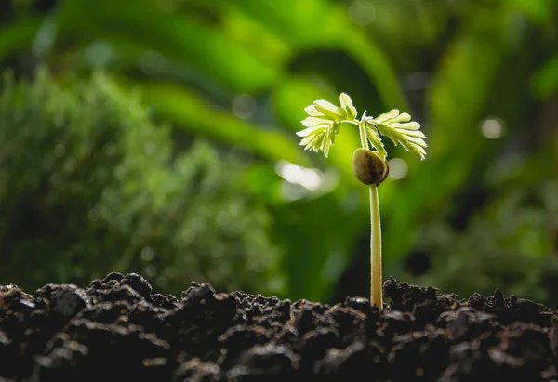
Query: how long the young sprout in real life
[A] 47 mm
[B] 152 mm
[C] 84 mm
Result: C
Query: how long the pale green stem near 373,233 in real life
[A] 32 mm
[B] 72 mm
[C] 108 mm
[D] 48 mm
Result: B
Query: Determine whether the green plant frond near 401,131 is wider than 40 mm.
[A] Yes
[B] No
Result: B
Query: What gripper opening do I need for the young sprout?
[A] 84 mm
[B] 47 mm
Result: B
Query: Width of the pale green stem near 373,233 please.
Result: 4 mm.
